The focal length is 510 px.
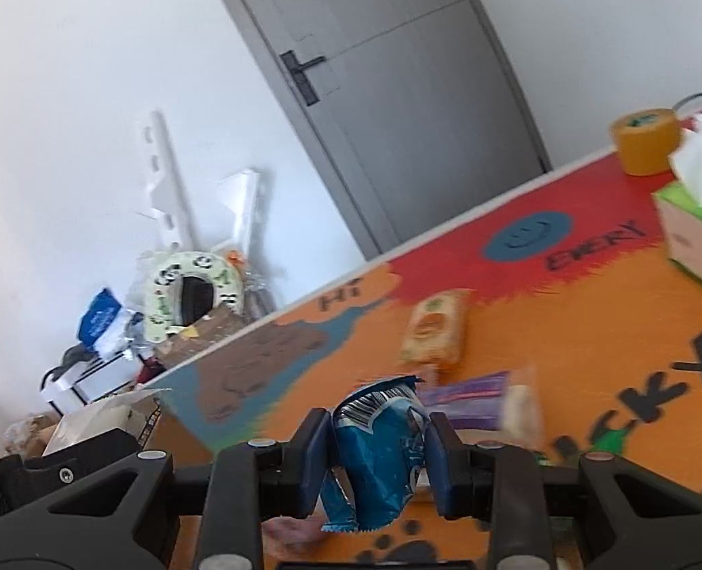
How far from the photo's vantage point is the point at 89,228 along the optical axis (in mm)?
1930

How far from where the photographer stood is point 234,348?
59.3cm

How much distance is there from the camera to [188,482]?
0.296 feet

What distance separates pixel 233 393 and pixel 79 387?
6.495 feet

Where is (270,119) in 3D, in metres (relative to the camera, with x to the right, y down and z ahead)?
(-0.304, -0.621, 1.819)

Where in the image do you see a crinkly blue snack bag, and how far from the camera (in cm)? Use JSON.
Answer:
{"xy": [379, 451], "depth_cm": 12.1}

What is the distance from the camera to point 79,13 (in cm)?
159.8

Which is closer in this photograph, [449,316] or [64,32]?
[449,316]

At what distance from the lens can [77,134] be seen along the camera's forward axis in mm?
1782

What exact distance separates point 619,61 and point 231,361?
110.2 cm

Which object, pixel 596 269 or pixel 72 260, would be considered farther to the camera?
pixel 72 260

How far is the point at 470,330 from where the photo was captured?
0.384 m

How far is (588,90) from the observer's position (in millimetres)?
1261

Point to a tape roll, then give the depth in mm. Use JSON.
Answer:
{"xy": [643, 139], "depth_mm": 434}

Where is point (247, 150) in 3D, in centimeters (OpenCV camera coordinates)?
(-39.4, -50.8, 185.7)

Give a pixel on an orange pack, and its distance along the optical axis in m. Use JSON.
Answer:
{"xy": [433, 329], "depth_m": 0.369}

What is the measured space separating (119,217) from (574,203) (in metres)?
1.869

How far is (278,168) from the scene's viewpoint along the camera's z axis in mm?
1889

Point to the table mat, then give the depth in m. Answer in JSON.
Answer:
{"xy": [599, 343], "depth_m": 0.295}

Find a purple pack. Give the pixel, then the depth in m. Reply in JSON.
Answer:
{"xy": [470, 397], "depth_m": 0.262}

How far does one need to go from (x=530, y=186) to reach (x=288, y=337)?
32.9cm

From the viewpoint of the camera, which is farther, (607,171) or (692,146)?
(607,171)
